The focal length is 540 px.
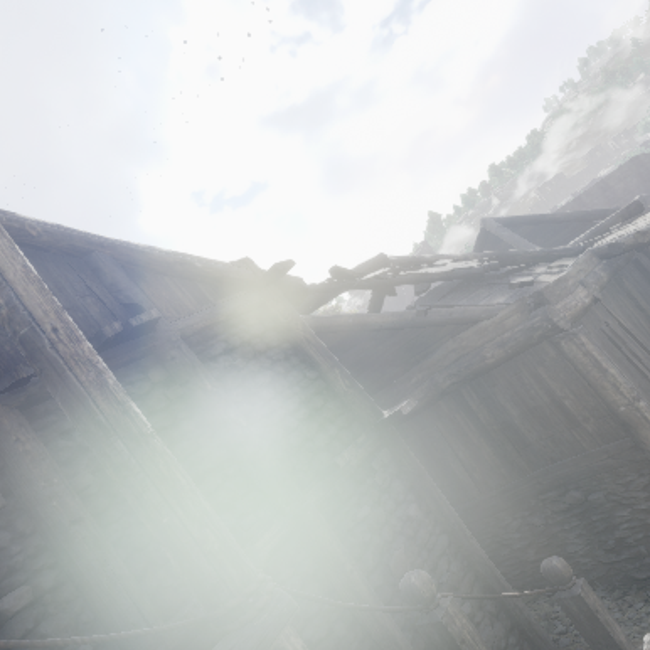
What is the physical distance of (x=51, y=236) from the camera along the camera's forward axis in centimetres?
654

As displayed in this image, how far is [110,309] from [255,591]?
14.8ft

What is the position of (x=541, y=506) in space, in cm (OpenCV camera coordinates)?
(402, 347, 1067)

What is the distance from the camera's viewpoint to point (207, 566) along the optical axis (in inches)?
129

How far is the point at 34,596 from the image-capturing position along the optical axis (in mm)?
4370

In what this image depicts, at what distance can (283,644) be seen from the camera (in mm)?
3273

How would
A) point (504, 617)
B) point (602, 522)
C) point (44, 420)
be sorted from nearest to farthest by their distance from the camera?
point (44, 420), point (504, 617), point (602, 522)

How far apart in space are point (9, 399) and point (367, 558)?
4.80 meters

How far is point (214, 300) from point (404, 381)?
5.32 m

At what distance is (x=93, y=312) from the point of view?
651 centimetres

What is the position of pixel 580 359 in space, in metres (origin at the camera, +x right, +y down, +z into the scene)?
(4.20, 0.62, 9.70)

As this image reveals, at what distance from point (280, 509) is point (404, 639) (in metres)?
2.16

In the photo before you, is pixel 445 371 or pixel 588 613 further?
pixel 445 371

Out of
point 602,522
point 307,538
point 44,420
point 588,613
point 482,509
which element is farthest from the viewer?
point 482,509

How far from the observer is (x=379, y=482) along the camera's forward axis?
794 cm

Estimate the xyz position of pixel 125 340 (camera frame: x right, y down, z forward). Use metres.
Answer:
(-2.49, 0.20, 6.40)

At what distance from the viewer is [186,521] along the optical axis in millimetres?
3329

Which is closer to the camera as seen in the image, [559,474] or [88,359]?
[88,359]

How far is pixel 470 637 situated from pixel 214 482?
3.13 m

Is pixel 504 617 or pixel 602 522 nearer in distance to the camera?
pixel 504 617

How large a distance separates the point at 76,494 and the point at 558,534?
29.8ft

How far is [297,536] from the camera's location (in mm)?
6477

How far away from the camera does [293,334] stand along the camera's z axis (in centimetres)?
862
